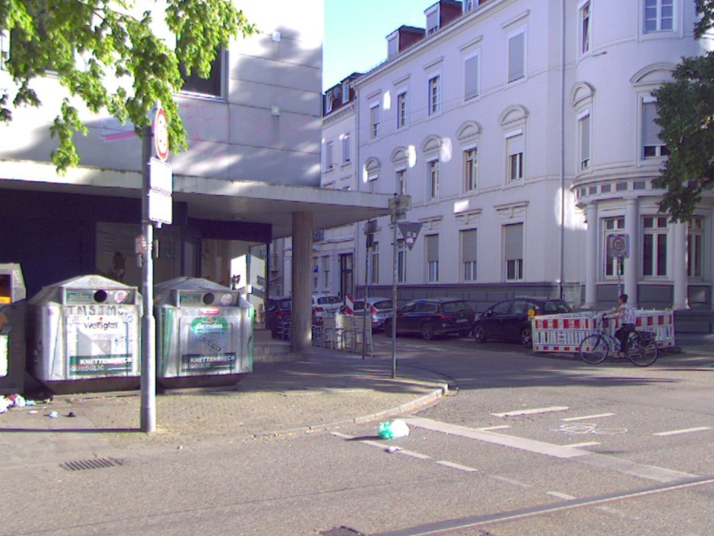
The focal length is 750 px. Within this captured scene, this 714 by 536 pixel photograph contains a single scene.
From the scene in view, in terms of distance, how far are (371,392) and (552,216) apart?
18484mm

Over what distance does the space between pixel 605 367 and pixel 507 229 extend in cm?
1474

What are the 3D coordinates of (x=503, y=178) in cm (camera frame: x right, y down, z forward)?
(574, -339, 2984)

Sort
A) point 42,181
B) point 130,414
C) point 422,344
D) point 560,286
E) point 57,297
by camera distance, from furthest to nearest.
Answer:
point 560,286
point 422,344
point 42,181
point 57,297
point 130,414

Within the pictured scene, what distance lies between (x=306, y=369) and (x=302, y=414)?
14.5ft

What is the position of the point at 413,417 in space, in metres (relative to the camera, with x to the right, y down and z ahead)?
(0.69, 1.81, 9.32)

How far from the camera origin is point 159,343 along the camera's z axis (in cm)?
1055

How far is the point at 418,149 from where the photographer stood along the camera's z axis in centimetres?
3593

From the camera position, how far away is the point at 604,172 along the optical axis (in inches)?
986

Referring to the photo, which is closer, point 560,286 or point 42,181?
point 42,181

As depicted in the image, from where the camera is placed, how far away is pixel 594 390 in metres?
11.8

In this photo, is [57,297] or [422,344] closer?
[57,297]

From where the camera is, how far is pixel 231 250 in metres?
20.6

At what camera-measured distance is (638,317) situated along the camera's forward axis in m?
21.0

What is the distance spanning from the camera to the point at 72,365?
986cm

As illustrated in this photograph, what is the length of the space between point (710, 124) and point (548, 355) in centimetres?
669

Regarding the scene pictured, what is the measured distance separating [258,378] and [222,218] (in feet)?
23.6

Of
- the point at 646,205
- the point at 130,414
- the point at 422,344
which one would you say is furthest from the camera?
the point at 646,205

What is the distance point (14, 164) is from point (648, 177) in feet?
52.7

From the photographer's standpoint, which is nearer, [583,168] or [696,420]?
[696,420]

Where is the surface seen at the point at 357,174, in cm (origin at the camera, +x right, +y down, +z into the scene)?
(1, -500, 4178)

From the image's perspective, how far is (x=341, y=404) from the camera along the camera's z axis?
10.0 meters

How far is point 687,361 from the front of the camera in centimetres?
1756
